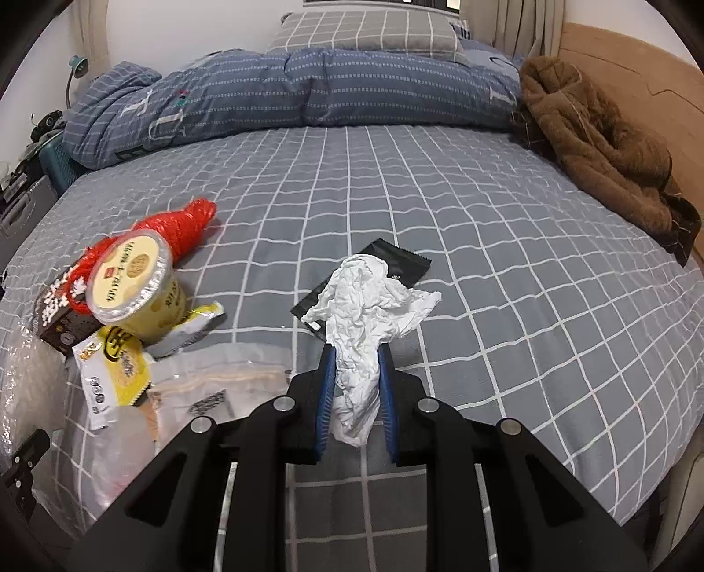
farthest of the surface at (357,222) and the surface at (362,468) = surface at (357,222)
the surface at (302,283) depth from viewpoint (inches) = 9.2
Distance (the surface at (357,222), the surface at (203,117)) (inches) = 23.8
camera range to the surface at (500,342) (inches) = 7.7
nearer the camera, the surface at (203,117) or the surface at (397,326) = surface at (397,326)
